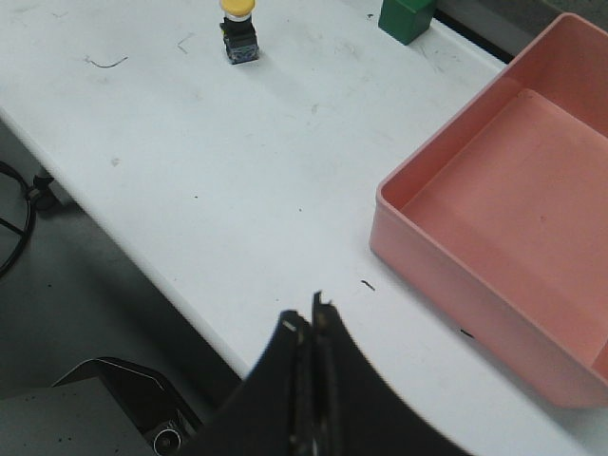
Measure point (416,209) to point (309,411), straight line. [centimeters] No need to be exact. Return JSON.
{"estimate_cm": 40}

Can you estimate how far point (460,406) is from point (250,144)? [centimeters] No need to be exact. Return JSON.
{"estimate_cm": 32}

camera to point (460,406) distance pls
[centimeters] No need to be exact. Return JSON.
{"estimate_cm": 39}

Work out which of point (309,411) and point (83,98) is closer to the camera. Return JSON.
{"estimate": "point (309,411)"}

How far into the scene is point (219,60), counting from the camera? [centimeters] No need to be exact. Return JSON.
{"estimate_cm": 56}

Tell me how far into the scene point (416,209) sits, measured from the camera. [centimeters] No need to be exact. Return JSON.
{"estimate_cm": 48}

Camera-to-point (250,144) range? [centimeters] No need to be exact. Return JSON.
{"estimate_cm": 51}

